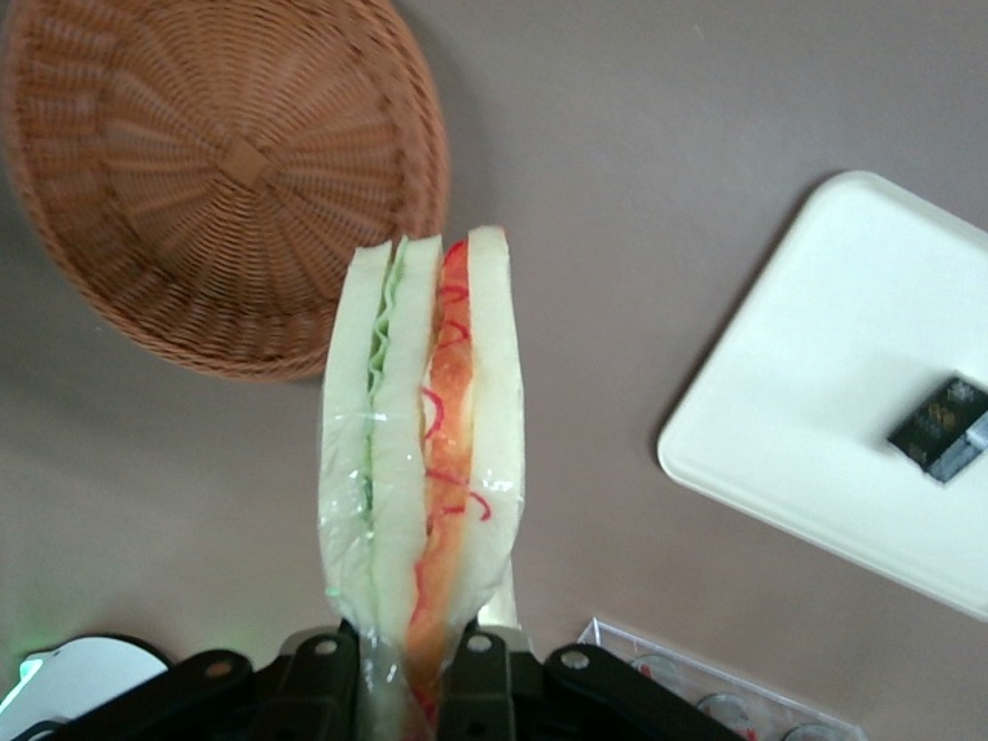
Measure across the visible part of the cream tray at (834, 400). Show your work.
Real span ≈ 28.1 cm
Edges: (815, 544), (962, 221)
Apparent span = √((962 - 815)² + (544 - 221)²) = 355 px
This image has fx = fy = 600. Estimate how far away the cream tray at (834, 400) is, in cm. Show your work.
Distance from the camera = focal length · real span / apparent span = 600 · 28.1 / 355 = 47.5 cm
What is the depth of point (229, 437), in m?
0.523
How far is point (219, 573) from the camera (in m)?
0.577
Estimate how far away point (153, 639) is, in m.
0.613
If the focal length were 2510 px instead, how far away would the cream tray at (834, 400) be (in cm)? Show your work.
Distance from the camera = focal length · real span / apparent span = 2510 · 28.1 / 355 = 198.7 cm
